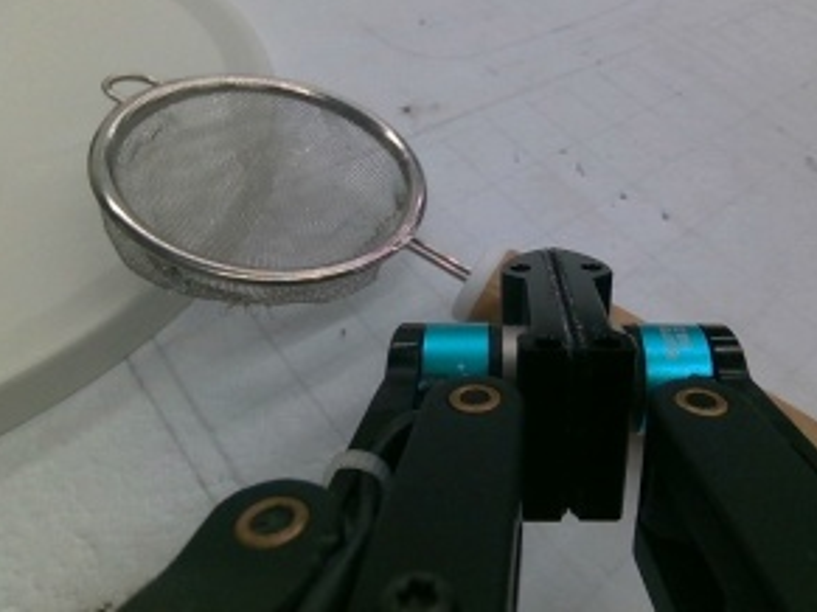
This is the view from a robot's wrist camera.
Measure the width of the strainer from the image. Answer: Maybe 6.4 centimeters.
